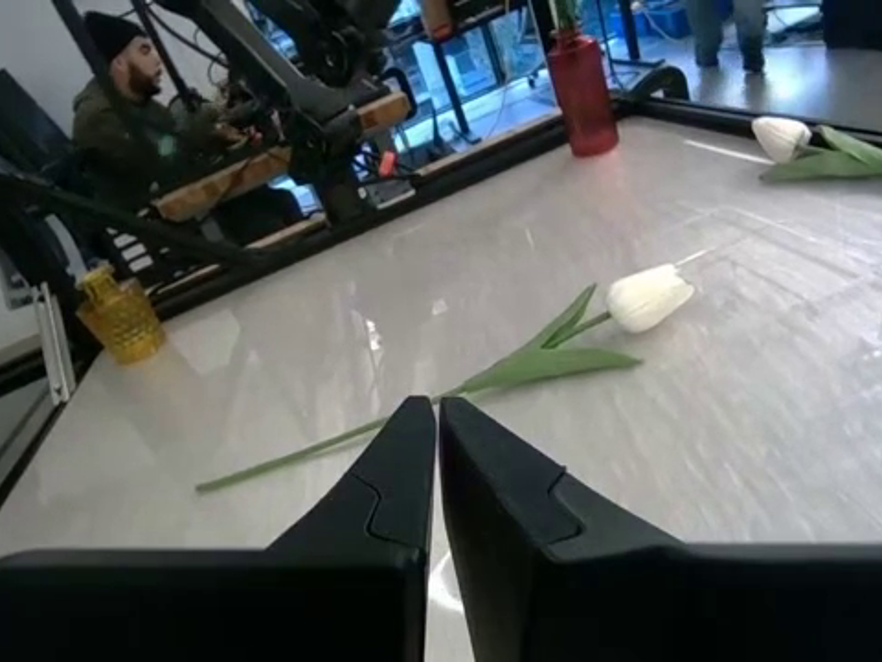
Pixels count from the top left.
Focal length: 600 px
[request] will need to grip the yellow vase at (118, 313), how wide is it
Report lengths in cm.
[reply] 6.6 cm
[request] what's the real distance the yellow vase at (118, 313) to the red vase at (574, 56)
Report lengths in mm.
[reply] 544 mm
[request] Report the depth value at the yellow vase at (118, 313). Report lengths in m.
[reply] 0.637 m
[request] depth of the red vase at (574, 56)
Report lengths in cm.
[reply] 59.6 cm
